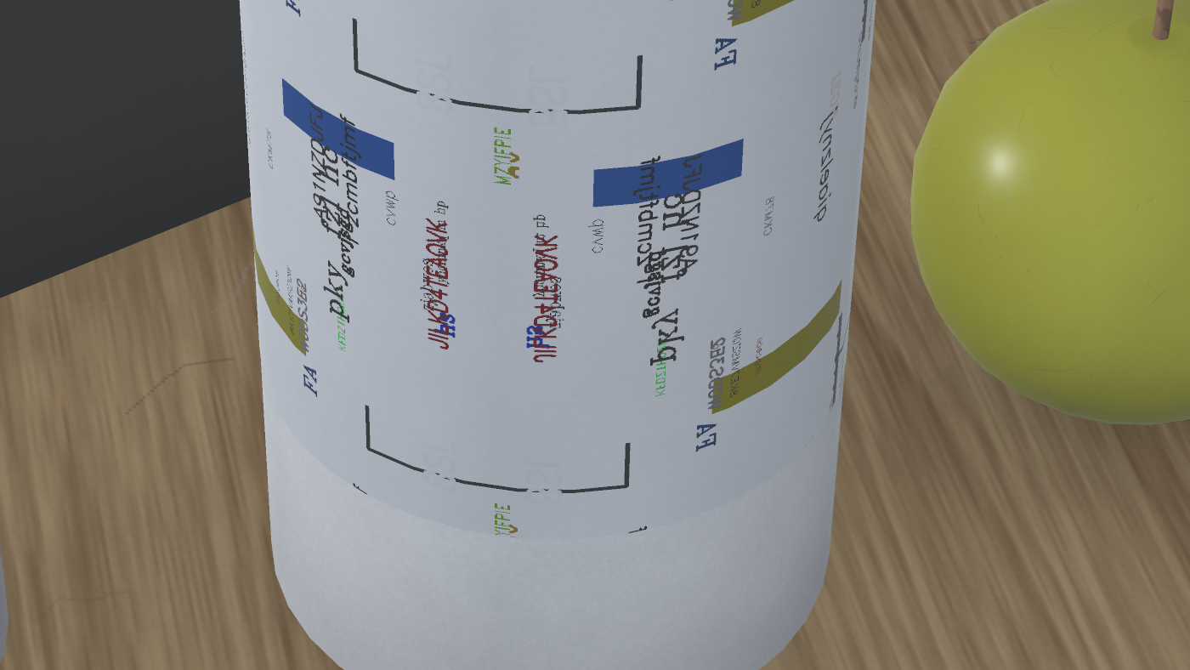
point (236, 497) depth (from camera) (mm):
567
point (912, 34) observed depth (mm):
667
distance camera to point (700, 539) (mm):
511
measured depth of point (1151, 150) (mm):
540
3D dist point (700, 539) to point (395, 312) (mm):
60
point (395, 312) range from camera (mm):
483
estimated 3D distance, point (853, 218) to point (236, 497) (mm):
119
